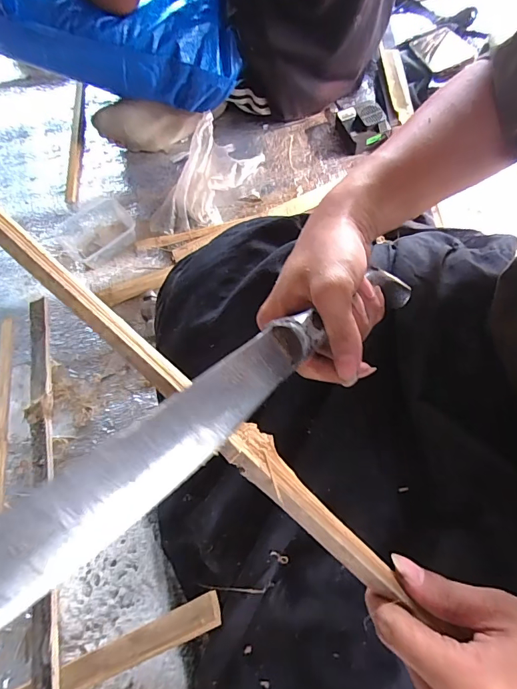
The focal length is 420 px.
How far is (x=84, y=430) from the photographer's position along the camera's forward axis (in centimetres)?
58.0

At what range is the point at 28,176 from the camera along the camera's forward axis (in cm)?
75.9

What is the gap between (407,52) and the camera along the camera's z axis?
0.766 meters

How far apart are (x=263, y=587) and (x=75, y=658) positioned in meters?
0.183

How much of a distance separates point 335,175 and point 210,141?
8.47 inches

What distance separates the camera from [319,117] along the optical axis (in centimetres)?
74.1

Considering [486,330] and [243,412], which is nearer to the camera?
[243,412]

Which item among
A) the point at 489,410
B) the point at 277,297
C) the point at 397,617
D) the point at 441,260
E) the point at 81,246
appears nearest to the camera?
the point at 397,617

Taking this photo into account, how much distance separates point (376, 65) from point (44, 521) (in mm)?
912

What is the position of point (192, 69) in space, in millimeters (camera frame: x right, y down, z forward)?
(-98, -418, 624)

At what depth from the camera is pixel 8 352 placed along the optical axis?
0.587 m

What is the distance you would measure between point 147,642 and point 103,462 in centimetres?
25.2

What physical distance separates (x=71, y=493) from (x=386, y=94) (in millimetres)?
818

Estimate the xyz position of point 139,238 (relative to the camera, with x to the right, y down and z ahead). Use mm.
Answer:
(-184, -170, 672)

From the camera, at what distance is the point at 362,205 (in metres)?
0.289

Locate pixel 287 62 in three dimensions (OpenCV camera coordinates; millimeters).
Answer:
(48, -442, 629)

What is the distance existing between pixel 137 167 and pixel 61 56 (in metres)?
0.184

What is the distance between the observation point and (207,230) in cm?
66.2

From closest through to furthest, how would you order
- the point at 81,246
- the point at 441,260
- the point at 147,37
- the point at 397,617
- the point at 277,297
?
1. the point at 397,617
2. the point at 277,297
3. the point at 441,260
4. the point at 147,37
5. the point at 81,246

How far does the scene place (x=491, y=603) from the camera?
0.218 metres

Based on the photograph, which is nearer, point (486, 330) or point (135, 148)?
point (486, 330)

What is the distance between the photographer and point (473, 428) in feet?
1.086

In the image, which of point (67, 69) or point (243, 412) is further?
point (67, 69)
